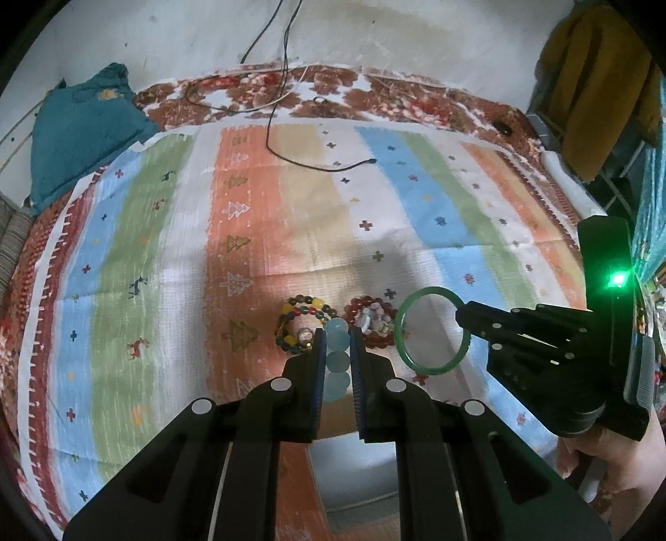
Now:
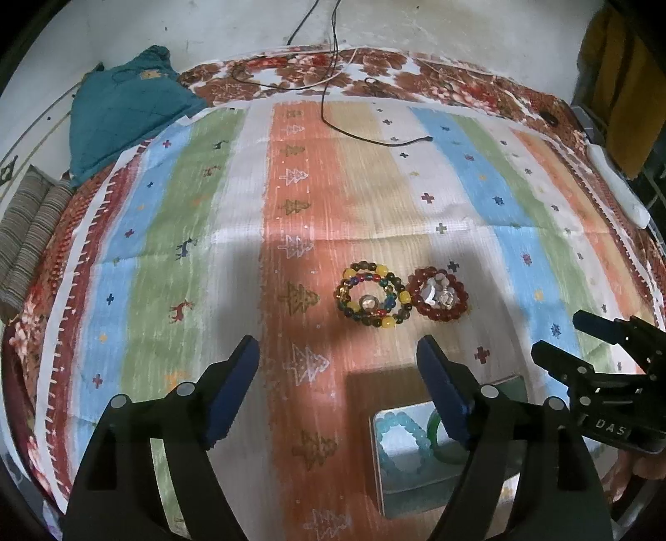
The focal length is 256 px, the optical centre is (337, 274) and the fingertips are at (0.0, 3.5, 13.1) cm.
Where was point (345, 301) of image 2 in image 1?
[282, 336]
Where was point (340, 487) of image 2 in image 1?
[294, 506]
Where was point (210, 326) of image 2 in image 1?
[164, 363]
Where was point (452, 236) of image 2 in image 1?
[390, 264]
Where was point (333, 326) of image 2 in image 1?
[272, 361]
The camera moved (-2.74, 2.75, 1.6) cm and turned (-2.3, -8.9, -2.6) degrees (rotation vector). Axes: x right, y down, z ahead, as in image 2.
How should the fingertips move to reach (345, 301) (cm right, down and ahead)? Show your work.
Match in image 1: (282, 336)
Lens distortion: small
Without the rotation = (282, 336) rotated by (2.3, 8.9, 2.6) degrees = (320, 322)
Disparity in x = 320 − 345 = -25 px
Pixels from centre = 320 − 337 = -17 px
Depth = (focal length × move right − pixels from centre × move ahead) / disparity = (256 × (-2.74) − (-17) × 1.6) / (-25) = (-701.44 − (-27.2)) / (-25) = -674.24 / (-25) = 27.0 cm
Right of the camera = (x − centre x) × depth / focal length = (345 − 337) × 27.0 / 256 = 0.8 cm
Down from the camera = (y − centre y) × depth / focal length = (301 − 274) × 27.0 / 256 = 2.8 cm
Offset = (right, down, depth) − fingertips = (0.8, 2.8, 27.0) − (0.0, 3.5, 13.1) = (0.8, -0.7, 13.9) cm
Would closing now pinch that exact spot? no
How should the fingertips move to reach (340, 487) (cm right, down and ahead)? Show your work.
Match in image 1: (294, 506)
Lens distortion: too large to triangulate
Depth by eye ≈ 17.0 cm
Right of the camera ≈ 0.3 cm
Down from the camera ≈ 19.1 cm
Offset = (right, down, depth) − fingertips = (0.3, 19.1, 17.0) − (0.0, 3.5, 13.1) = (0.3, 15.6, 3.9) cm
Would closing now pinch that exact spot? no
